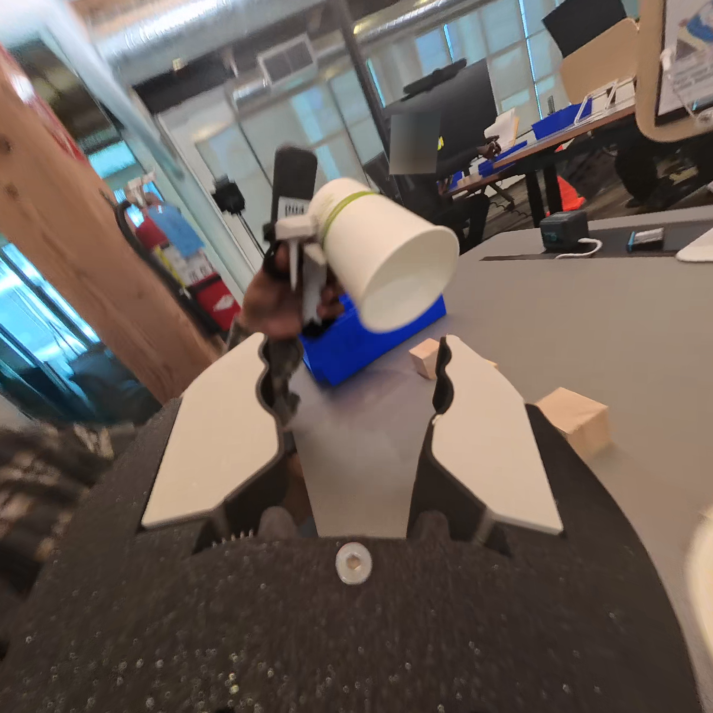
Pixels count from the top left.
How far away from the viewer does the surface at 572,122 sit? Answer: 1.88 m.
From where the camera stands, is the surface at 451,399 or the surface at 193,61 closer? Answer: The surface at 451,399.
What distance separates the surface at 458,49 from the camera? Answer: 4.76 m.
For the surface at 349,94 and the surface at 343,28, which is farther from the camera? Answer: The surface at 349,94.
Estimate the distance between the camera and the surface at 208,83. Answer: 3.71 m.
